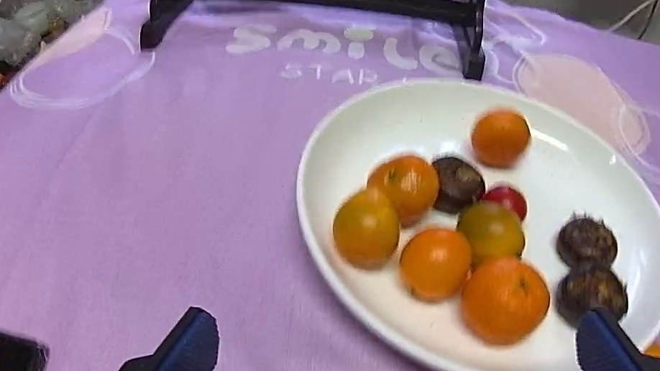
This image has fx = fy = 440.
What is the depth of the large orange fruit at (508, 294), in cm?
22.3
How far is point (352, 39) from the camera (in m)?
0.439
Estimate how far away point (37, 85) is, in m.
0.300
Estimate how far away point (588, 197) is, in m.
0.326
